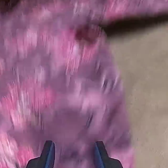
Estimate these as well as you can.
- Please tell me the depth of point column 73, row 0 as seen from the camera.
A. 0.96 m B. 0.14 m C. 0.26 m D. 0.50 m
- C. 0.26 m
- Which one is more in the foreground, point column 64, row 1 or point column 54, row 156?
A. point column 64, row 1 B. point column 54, row 156
- B. point column 54, row 156
- How far are point column 32, row 166 and point column 132, row 15 from each other?
A. 0.20 m B. 0.40 m
- A. 0.20 m
